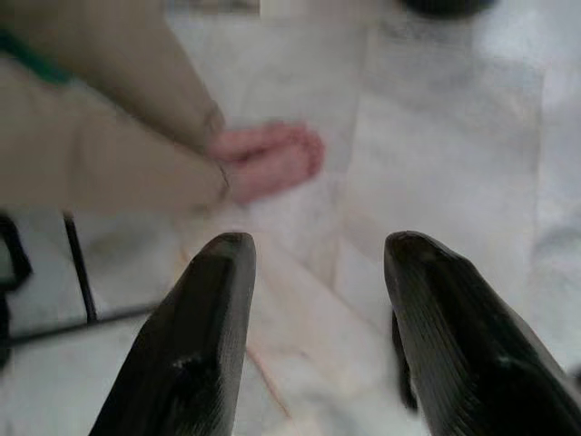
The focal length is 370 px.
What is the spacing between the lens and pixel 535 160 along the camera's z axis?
64.4cm

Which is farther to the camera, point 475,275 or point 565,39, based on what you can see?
point 565,39

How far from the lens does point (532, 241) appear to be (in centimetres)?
62.5

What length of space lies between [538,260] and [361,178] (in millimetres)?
326

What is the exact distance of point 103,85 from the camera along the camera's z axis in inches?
17.47

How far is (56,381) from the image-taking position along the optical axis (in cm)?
81.3

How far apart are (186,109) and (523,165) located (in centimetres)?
57.0

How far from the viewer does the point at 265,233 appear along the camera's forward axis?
0.710 m

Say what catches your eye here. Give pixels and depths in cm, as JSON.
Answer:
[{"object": "marble floor", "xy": [436, 136], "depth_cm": 67.8}]

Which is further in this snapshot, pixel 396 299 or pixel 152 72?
pixel 152 72

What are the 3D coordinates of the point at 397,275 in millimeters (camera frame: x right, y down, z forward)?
(26, 15, 94)

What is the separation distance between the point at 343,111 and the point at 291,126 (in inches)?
4.32

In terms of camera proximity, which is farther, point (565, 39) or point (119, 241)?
point (119, 241)

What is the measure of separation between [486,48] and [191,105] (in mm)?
548

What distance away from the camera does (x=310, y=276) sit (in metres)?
0.683

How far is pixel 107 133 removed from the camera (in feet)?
1.185

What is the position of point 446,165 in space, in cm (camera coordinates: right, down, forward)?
(27.5, -9.2, 66.7)

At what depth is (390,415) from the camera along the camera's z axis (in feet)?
2.047
